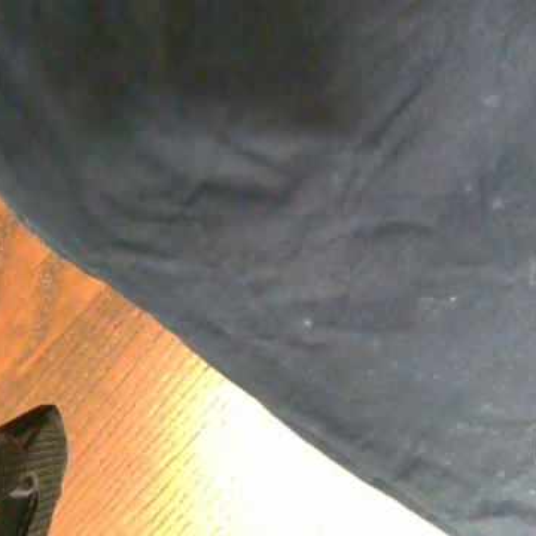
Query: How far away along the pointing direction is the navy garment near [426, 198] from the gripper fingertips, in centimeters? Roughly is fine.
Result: Something like 10cm.
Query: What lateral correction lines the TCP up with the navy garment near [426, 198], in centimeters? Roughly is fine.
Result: Close to 5cm right.
